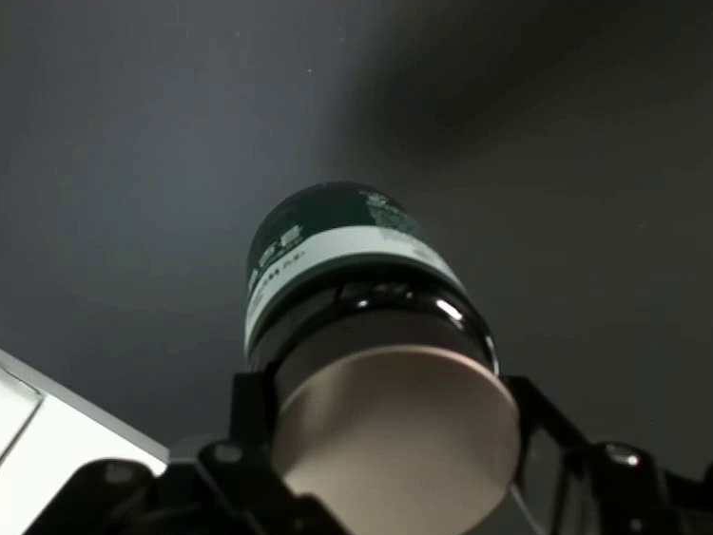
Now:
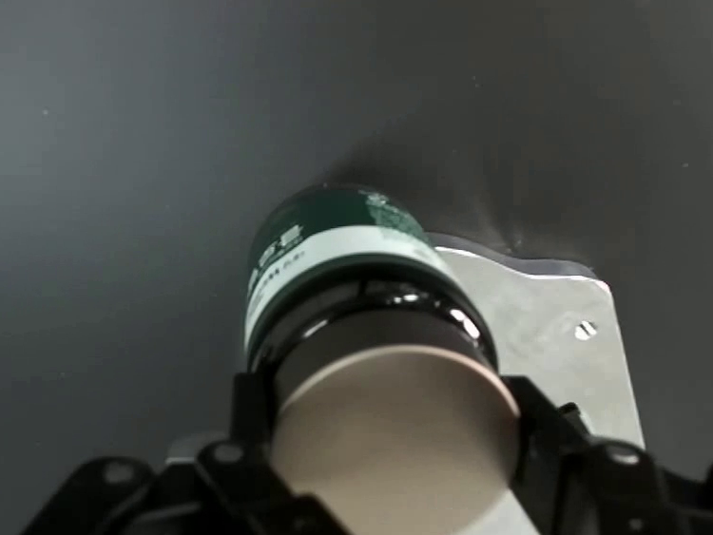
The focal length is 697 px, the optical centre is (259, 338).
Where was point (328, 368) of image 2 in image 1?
moved
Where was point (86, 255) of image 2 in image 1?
[677, 323]
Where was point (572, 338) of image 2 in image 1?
out of view
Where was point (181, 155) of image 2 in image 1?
out of view
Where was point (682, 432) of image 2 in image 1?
out of view
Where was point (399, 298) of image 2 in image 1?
moved
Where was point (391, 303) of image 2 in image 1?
moved
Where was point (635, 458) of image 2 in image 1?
on the gripper
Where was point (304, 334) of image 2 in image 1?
moved
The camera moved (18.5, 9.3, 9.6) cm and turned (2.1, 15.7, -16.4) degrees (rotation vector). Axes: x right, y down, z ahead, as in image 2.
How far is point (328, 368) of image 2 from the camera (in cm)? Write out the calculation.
Match in image 1: it moved, so can't triangulate
Depth ~ 14.6 cm
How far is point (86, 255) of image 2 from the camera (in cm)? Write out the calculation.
Match in image 1: (677, 323)
Lens distortion: small
Without the rotation = (677, 323) rotated by (-2.1, -15.7, 16.4) degrees = (438, 429)
Parallax in x = 438 - 86 = 352 px
Pixels from centre = 438 - 259 = 179 px
Depth = (focal length * move right - pixels from centre * move ahead) / parallax = (697 * 18.5 - 179 * 9.6) / 352 = (12894.5 - 1718.4) / 352 = 11176.1 / 352 = 31.8 cm
